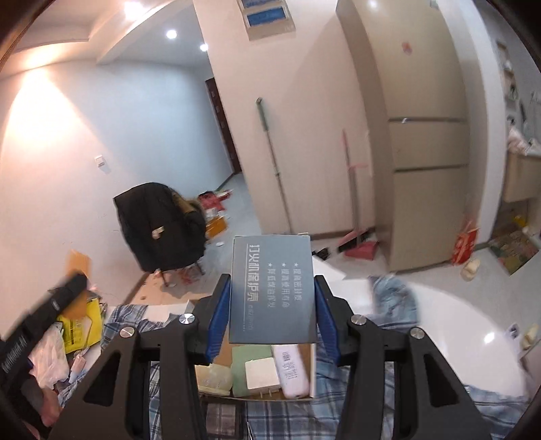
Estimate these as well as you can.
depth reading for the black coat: 129.3 centimeters
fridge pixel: (426, 135)
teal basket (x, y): Not in view
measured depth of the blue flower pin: No blue flower pin in view
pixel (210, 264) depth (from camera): 185.2 centimeters
